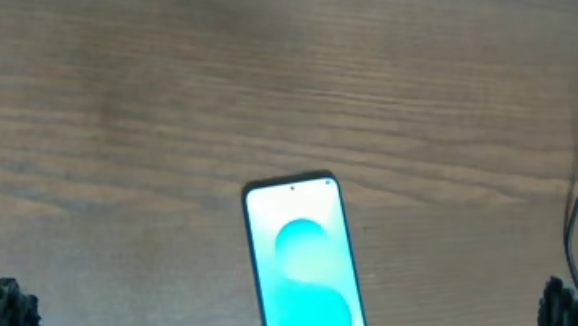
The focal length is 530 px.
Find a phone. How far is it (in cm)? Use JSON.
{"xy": [311, 307], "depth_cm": 37.4}
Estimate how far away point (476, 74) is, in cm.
48.2
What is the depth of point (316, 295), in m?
0.377
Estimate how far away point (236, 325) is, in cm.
36.3
